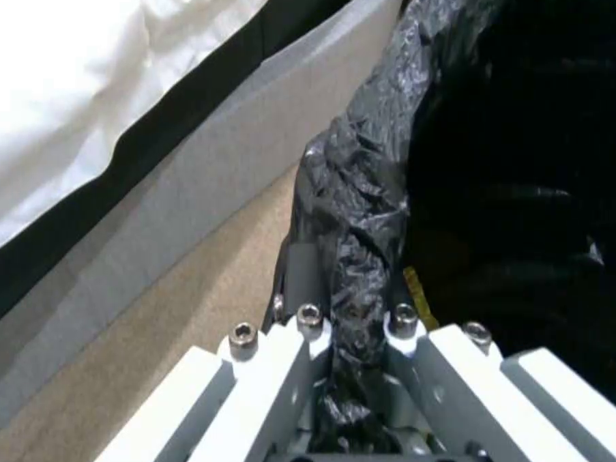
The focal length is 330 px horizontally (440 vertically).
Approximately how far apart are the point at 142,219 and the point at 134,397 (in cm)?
19.4

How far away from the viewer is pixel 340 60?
711mm

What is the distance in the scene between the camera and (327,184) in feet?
0.379

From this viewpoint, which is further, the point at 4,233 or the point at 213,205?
the point at 213,205

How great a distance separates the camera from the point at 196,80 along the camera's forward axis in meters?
0.445

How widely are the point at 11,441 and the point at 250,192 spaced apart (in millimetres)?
450

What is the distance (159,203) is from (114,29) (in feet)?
0.835

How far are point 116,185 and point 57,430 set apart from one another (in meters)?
0.279

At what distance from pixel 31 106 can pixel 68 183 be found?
0.235ft

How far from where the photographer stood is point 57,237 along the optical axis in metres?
0.341

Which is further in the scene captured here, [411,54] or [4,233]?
[4,233]

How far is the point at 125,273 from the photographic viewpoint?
19.83 inches

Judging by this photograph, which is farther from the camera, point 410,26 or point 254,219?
point 254,219

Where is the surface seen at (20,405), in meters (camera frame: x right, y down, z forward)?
(-0.401, 0.182, 0.454)

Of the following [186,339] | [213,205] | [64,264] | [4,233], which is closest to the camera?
[4,233]

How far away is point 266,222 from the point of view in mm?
647

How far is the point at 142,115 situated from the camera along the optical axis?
1.222 ft

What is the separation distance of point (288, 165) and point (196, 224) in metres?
0.225

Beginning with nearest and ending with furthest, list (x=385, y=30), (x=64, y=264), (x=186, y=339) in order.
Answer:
(x=64, y=264), (x=186, y=339), (x=385, y=30)

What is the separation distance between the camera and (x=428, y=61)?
12.3cm

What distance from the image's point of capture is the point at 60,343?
1.520 ft

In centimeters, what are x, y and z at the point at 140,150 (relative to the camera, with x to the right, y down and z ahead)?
(-20.1, -7.2, 39.6)

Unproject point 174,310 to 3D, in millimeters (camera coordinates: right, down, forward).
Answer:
(-219, 98, 545)
